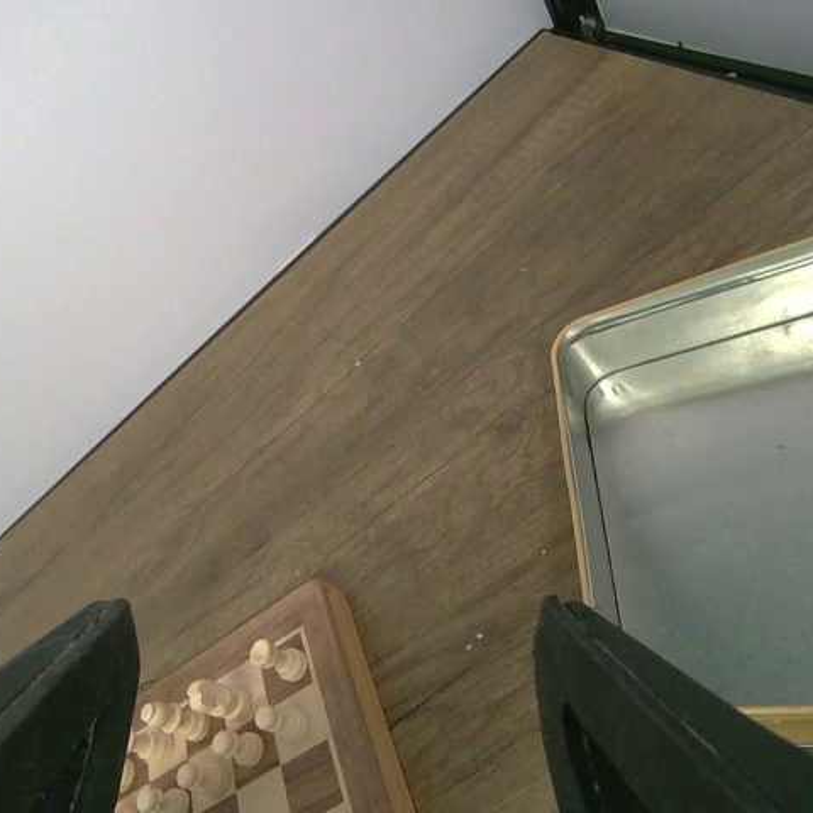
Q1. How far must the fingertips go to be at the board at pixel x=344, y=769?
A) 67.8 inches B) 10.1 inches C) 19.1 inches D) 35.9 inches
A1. B

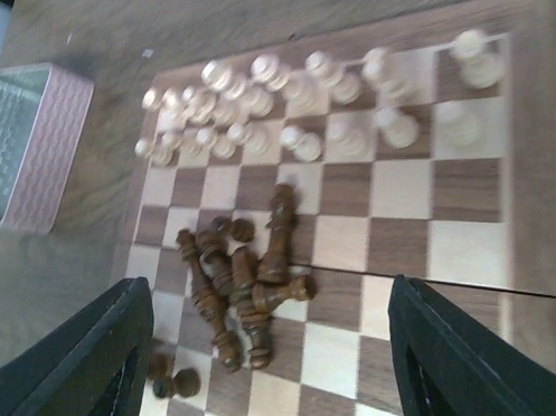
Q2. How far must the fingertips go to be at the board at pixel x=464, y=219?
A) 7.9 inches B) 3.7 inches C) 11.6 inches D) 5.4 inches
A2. D

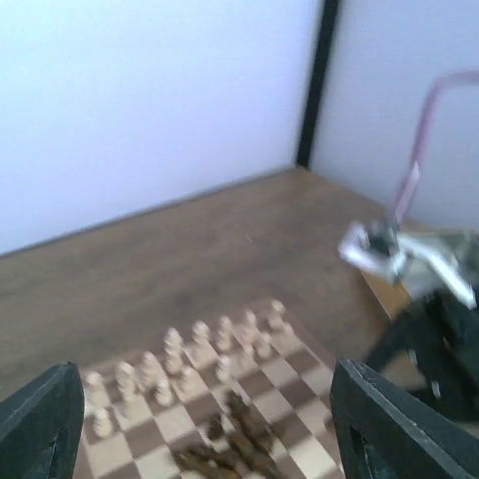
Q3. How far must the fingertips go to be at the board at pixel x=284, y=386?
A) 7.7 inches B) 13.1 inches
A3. B

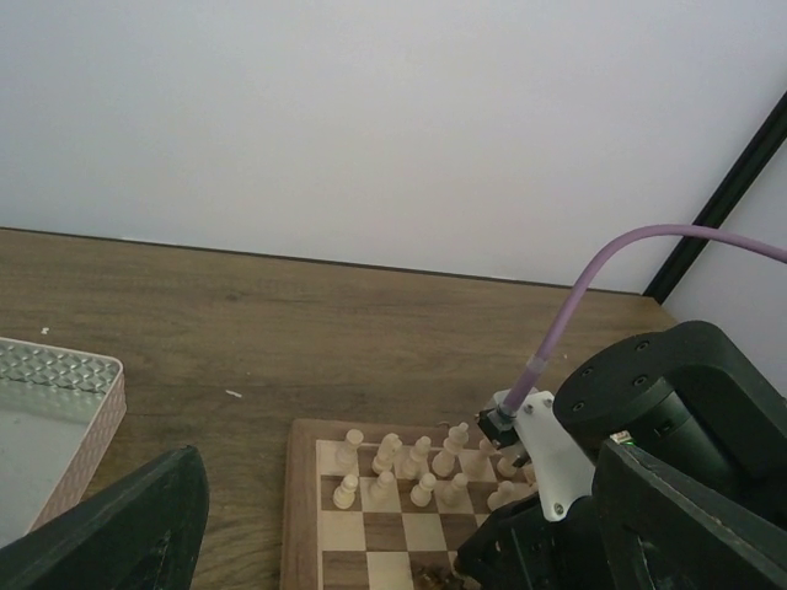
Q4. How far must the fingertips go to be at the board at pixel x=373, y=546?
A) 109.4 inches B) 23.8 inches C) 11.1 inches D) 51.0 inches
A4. C

